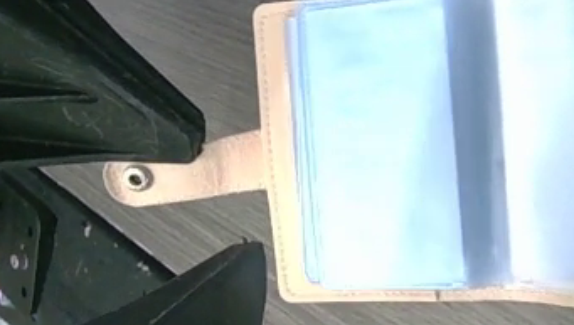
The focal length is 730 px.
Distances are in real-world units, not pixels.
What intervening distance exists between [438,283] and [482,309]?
0.072ft

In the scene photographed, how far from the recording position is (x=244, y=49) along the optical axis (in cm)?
32.0

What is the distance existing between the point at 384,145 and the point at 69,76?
99 millimetres

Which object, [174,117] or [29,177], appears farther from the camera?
[29,177]

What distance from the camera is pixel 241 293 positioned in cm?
14.0

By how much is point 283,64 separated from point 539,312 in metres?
0.119

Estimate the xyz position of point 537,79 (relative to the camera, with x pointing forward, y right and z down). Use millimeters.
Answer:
(205, 73, -24)

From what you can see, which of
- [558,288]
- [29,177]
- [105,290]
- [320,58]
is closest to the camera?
[558,288]

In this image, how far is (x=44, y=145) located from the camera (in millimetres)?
258

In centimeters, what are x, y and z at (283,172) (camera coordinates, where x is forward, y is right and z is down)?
(25.6, 0.0, 0.4)

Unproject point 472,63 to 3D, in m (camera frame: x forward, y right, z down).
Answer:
(0.222, 0.058, -0.031)

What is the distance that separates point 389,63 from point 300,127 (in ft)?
0.123

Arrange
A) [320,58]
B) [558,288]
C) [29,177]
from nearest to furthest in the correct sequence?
[558,288] → [320,58] → [29,177]

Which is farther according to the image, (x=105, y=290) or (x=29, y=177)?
(x=29, y=177)

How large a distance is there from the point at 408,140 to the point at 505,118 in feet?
0.107

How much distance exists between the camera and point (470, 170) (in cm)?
22.2

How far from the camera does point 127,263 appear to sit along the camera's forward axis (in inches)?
15.76

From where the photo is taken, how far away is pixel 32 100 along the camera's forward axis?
9.58 inches

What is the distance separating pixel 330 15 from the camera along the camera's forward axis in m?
0.247

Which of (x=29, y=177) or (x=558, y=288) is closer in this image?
(x=558, y=288)

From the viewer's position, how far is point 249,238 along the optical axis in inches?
12.81

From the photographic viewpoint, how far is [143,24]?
0.376 m
